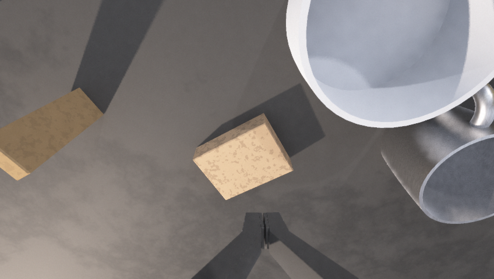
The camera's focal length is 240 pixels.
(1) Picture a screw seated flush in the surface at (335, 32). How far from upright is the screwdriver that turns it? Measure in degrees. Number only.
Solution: 0
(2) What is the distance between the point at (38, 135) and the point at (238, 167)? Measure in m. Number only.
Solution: 0.138
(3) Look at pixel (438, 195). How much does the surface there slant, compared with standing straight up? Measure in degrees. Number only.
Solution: 3
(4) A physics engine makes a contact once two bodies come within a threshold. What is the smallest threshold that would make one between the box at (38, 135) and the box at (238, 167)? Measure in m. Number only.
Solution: 0.082
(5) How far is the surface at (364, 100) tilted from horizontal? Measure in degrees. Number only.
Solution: 87
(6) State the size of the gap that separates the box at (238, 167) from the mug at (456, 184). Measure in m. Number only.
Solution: 0.081
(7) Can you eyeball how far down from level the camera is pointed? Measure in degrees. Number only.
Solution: 60
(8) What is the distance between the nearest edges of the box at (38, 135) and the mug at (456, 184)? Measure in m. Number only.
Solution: 0.241
